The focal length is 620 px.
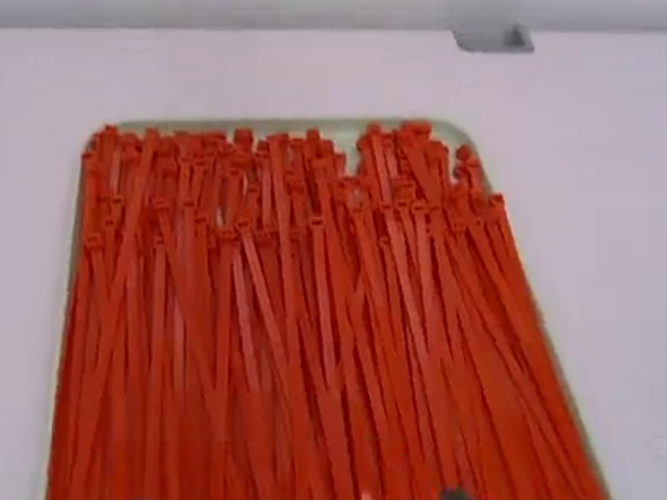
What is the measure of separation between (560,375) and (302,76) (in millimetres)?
290

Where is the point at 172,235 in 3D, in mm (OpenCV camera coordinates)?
(-92, -8, 349)

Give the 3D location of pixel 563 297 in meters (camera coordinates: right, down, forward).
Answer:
(0.137, 0.029, 0.375)

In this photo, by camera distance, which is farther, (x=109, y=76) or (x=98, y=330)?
(x=109, y=76)

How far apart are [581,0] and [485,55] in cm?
11.4

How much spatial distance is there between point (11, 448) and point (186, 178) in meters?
0.18

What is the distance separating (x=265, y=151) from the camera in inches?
16.12

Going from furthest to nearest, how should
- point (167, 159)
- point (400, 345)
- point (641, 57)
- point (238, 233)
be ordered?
1. point (641, 57)
2. point (167, 159)
3. point (238, 233)
4. point (400, 345)

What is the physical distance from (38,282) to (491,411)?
25.2 cm

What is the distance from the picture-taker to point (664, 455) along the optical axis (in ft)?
1.04

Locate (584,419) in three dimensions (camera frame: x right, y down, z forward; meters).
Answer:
(0.132, 0.089, 0.324)

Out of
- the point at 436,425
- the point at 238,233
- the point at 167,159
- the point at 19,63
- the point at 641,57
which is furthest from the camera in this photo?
the point at 641,57

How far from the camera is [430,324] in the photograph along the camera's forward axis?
0.34m

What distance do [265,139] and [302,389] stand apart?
18.8cm

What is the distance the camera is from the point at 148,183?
0.38 metres

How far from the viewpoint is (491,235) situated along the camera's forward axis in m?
0.38

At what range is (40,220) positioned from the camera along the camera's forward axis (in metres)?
0.36

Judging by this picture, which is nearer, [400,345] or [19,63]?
[400,345]

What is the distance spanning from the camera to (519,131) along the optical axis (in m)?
0.47

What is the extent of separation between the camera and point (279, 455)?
0.927 ft

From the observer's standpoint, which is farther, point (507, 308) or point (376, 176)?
point (376, 176)

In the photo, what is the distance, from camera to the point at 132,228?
0.34m

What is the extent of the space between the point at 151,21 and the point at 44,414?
355 millimetres
